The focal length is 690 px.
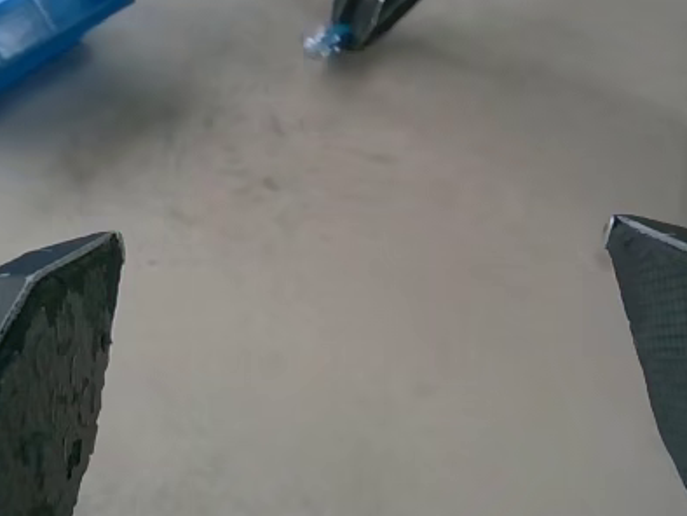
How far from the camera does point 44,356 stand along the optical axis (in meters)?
0.072

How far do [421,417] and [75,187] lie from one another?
0.156 meters

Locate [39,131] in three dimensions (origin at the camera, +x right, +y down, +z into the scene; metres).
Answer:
(-0.129, -0.054, 0.282)

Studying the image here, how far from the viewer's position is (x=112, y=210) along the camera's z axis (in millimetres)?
254

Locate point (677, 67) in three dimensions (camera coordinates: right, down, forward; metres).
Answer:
(0.169, -0.097, 0.351)

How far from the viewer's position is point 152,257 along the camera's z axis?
0.792ft

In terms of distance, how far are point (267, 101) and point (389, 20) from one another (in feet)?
0.243

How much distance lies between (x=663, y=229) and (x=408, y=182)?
186 mm

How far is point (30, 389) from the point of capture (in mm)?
68

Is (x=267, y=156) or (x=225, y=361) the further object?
(x=267, y=156)

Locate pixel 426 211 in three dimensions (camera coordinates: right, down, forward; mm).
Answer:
(32, -18, 267)

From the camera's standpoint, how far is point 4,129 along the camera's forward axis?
282 millimetres

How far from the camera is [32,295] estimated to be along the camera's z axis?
71 millimetres

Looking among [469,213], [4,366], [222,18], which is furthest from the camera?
[222,18]

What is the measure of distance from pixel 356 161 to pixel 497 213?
6.0 cm

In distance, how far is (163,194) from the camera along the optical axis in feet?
0.860

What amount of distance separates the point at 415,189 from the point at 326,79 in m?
0.080

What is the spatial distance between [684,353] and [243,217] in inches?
7.55

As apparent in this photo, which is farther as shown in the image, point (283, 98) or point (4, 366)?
point (283, 98)

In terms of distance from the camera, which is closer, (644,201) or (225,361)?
(225,361)

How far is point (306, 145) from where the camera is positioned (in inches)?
11.30

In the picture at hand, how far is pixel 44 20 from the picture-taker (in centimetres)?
27.5

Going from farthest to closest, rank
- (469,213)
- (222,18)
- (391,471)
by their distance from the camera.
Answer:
(222,18) > (469,213) > (391,471)
